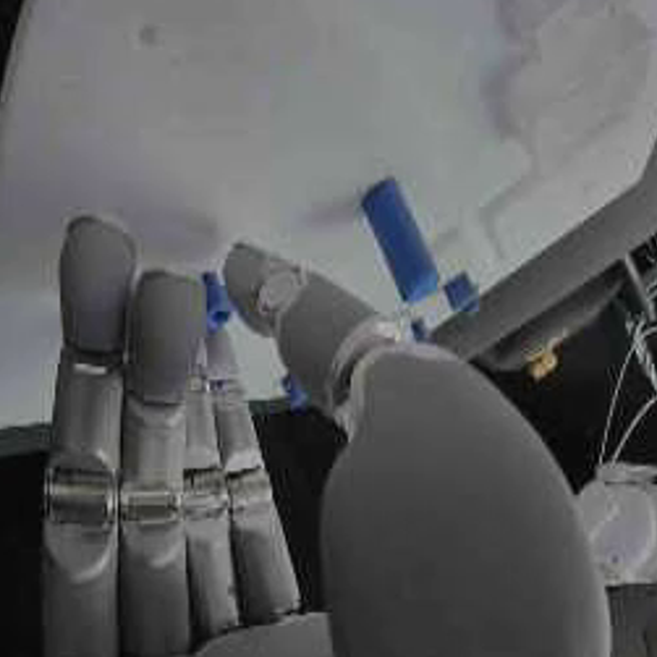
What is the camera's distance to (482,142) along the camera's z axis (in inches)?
6.40

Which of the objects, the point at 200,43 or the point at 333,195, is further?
the point at 333,195

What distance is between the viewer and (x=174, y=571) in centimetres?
7.4

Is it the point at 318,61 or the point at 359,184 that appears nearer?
the point at 318,61

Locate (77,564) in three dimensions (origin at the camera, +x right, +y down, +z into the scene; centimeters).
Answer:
(-5.7, 4.0, 5.8)

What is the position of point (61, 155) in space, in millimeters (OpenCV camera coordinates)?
(-72, -42, 77)

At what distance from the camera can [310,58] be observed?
97mm

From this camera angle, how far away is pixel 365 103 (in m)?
0.119

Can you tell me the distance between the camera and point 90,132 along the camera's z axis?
7.9 centimetres

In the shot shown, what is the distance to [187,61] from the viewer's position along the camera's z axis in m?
0.081

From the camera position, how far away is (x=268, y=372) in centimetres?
28.5

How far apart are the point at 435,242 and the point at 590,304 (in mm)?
1388

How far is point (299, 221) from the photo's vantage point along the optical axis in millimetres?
156

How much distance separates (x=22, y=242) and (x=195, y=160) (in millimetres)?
61

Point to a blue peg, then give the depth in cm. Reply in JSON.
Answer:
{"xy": [399, 239], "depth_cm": 13.8}

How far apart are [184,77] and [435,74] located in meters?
0.088

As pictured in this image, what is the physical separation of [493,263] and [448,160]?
0.162 metres

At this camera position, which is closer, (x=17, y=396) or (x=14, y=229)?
(x=14, y=229)
